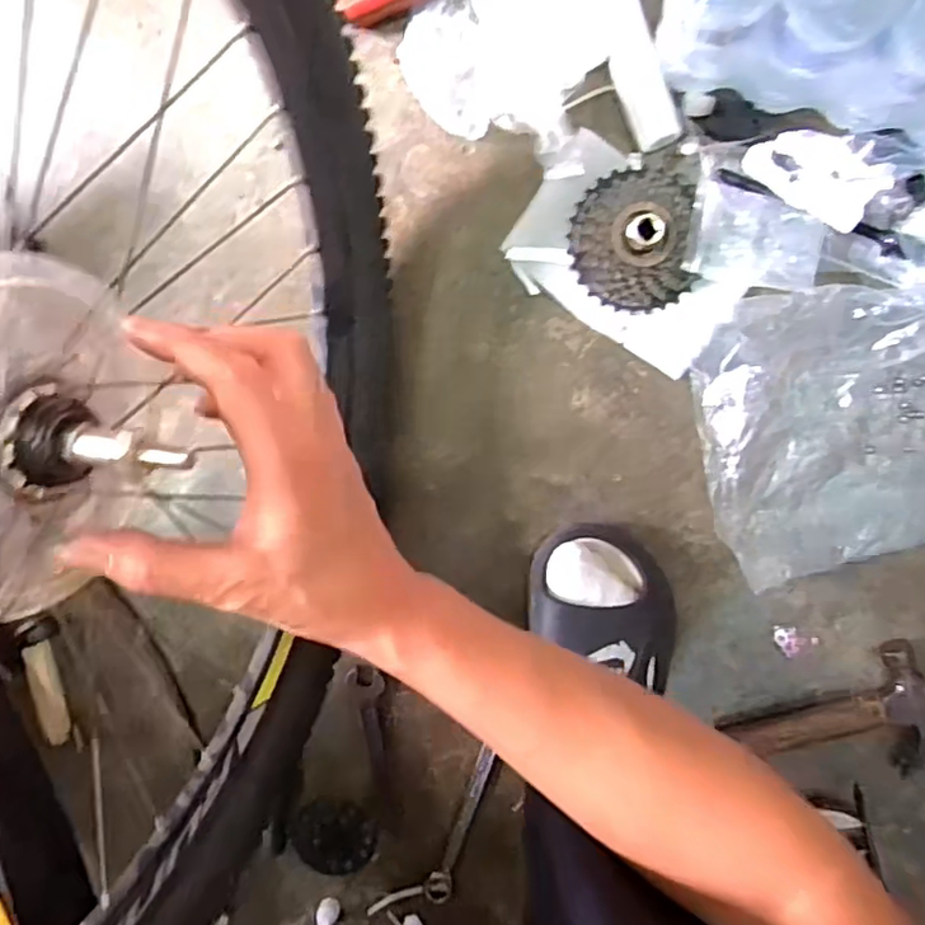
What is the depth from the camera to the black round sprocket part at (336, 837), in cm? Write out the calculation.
Opposite edges: (285, 835), (378, 835)
Physical span across the line of sight: about 8.5 cm
Apparent span = 378 - 285 = 93 px
Focal length: about 740 px
Distance = focal length * physical span / apparent span = 740 * 8.5 / 93 = 67.6 cm
